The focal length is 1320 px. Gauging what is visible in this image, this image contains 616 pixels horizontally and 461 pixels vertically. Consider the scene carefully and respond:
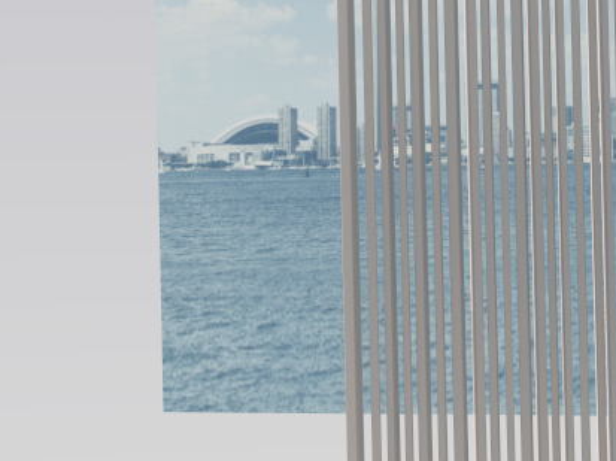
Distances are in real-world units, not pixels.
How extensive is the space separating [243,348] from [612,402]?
31.1 metres

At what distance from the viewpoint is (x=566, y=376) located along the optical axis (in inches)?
84.5

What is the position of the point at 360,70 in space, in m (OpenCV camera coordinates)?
(1.27, -3.90, 32.11)

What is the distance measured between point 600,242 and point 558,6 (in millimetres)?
392

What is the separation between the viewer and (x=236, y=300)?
3306 centimetres

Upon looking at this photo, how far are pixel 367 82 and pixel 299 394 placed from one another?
31117 millimetres

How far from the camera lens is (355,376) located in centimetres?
203

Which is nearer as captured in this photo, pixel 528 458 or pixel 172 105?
pixel 528 458

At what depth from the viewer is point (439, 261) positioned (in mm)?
2067

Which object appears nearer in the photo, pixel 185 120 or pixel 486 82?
pixel 486 82

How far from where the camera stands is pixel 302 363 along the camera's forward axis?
32777 millimetres

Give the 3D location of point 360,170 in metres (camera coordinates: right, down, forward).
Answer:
(1.28, -1.46, 32.25)

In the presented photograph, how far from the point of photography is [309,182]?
32.5 m

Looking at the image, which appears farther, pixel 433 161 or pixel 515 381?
pixel 515 381

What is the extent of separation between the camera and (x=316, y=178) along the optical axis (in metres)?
32.5

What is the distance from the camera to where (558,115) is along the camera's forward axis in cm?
214

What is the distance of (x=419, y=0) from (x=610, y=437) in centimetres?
79

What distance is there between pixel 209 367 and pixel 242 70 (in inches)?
292

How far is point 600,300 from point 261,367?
3108cm

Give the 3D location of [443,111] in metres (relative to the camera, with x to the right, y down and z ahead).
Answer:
(3.28, -2.88, 31.73)

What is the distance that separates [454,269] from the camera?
2080 millimetres
